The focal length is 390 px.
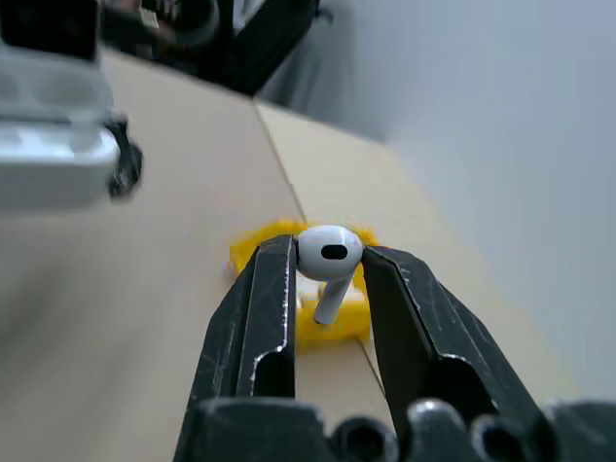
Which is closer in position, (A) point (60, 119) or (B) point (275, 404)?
(B) point (275, 404)

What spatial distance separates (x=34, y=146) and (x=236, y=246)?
268mm

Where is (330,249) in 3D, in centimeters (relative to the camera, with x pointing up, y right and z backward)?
(-0.5, 0.6, -9.8)

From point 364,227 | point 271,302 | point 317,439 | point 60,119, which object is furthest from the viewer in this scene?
point 364,227

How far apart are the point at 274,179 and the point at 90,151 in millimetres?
466

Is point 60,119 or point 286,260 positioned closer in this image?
point 286,260

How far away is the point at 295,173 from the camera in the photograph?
635 millimetres

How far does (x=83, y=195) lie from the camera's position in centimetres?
12.8

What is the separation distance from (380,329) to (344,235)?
27 millimetres

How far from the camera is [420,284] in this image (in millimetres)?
73

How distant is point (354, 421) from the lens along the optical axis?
0.161ft

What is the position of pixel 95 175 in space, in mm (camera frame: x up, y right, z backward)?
(19, -71, -127)

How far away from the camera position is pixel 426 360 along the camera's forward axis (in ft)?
0.200

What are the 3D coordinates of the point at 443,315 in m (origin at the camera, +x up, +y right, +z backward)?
(-0.015, 0.023, -0.066)

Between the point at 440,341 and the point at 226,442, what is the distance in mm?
36

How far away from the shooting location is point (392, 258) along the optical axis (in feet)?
0.275

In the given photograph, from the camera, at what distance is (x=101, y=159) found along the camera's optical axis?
12.7 centimetres

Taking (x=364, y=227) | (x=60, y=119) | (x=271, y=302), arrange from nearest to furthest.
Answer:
(x=271, y=302), (x=60, y=119), (x=364, y=227)

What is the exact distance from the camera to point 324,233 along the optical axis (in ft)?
0.326

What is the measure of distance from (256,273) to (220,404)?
2.9 centimetres

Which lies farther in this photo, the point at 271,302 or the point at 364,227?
the point at 364,227

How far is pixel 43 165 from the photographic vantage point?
0.383ft

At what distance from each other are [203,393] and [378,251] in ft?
0.169
